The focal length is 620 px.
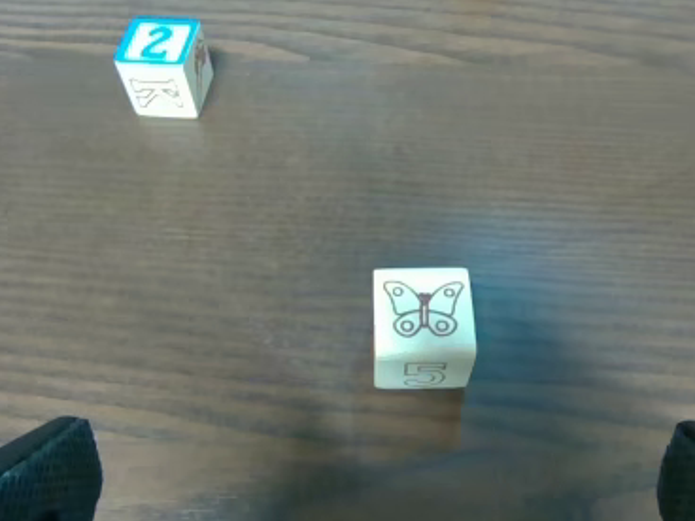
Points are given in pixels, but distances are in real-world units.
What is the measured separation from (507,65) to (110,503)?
243mm

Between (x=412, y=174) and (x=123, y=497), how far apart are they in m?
0.156

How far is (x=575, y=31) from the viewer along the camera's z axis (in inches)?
11.73

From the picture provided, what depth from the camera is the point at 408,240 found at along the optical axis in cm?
23.6

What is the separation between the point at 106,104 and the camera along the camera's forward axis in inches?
11.11

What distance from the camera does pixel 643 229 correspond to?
0.235 meters

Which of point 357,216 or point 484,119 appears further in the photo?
point 484,119

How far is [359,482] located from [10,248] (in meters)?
0.161

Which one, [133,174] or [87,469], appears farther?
[133,174]

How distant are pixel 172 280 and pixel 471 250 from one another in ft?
0.370

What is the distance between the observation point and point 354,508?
18.7 centimetres

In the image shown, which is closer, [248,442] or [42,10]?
[248,442]

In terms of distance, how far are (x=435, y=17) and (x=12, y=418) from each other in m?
0.255

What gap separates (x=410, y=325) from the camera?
18.1 centimetres

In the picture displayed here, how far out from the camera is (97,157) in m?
0.265

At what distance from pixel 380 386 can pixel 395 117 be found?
0.127 m

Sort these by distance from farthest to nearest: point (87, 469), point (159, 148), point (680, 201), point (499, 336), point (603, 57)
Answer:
point (603, 57)
point (159, 148)
point (680, 201)
point (499, 336)
point (87, 469)

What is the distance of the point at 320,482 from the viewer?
0.627ft

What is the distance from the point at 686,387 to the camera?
20.1 cm

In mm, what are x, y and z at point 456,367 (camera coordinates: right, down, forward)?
(33, 32, 185)

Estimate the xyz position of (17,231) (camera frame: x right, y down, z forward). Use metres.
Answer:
(-0.130, -0.012, 0.247)

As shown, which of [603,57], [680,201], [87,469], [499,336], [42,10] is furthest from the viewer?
[42,10]

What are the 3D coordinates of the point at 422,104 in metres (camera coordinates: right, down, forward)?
(0.034, -0.071, 0.274)
